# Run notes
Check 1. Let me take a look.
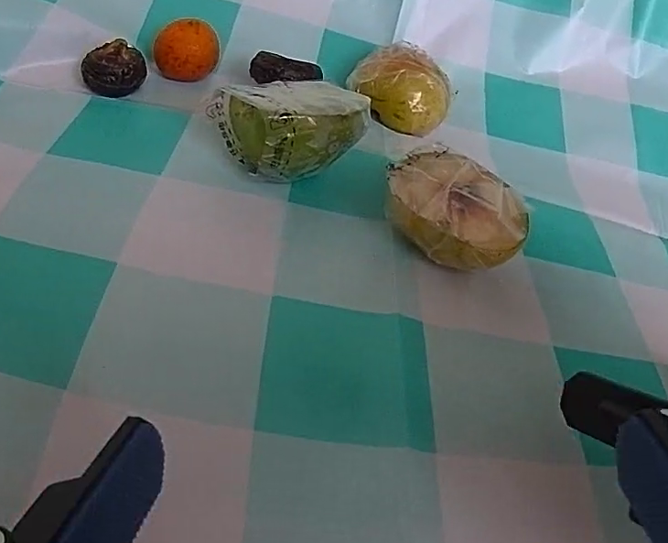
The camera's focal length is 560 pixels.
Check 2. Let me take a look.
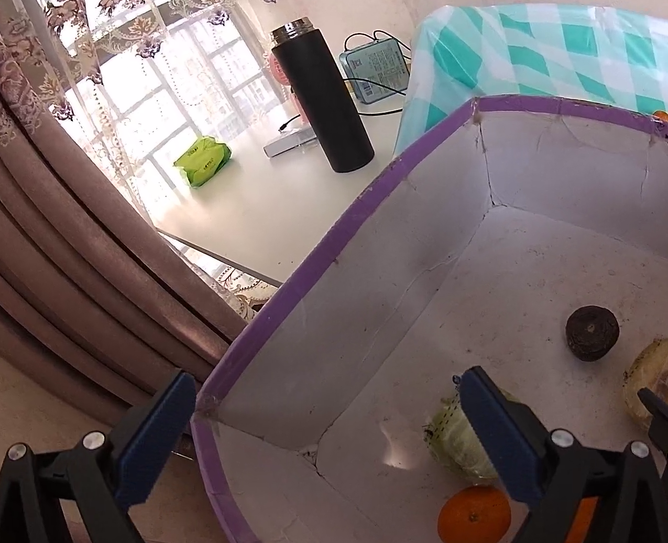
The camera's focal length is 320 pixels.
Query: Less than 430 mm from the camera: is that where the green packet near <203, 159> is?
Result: No.
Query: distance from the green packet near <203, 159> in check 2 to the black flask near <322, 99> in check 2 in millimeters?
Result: 450
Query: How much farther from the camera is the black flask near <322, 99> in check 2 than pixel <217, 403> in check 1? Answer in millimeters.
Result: 202
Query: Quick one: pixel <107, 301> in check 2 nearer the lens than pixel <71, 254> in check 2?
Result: No.
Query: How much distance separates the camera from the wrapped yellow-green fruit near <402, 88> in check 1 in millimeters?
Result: 310
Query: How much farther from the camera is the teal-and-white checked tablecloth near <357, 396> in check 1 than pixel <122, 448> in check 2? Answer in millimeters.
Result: 121
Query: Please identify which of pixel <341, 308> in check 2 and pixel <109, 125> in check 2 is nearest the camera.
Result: pixel <341, 308> in check 2
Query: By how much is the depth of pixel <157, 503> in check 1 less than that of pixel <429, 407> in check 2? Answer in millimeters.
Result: 69
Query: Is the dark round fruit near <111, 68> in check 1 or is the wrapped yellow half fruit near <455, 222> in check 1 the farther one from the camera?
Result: dark round fruit
